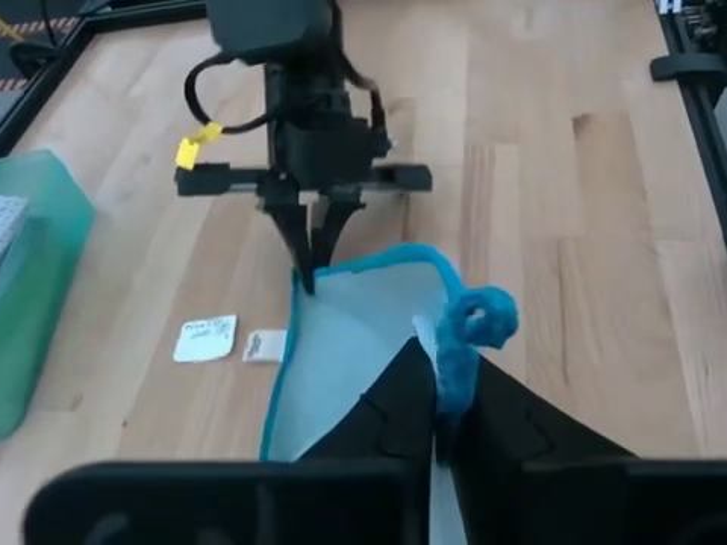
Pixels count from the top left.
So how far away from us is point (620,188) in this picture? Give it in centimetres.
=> 37.1 centimetres.
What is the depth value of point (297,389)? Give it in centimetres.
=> 34.5 centimetres.
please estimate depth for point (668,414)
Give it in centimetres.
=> 27.8 centimetres.
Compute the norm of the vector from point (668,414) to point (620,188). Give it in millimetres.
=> 177 millimetres.
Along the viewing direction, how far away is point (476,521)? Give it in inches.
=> 3.0 inches.
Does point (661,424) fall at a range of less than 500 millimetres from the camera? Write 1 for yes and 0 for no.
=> 1
